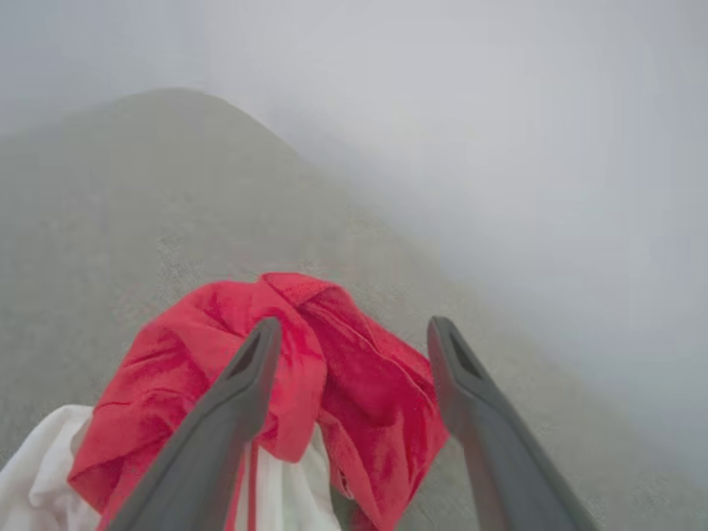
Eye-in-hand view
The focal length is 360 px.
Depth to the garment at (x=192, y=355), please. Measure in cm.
~17.5 cm
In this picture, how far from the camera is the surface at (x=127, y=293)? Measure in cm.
~27.4 cm
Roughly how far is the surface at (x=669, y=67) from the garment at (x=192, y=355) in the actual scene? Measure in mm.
~345 mm
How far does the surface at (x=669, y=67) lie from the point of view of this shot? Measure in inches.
~9.3 in
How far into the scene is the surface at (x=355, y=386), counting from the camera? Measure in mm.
~206 mm
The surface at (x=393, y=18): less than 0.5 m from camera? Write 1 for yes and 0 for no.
1
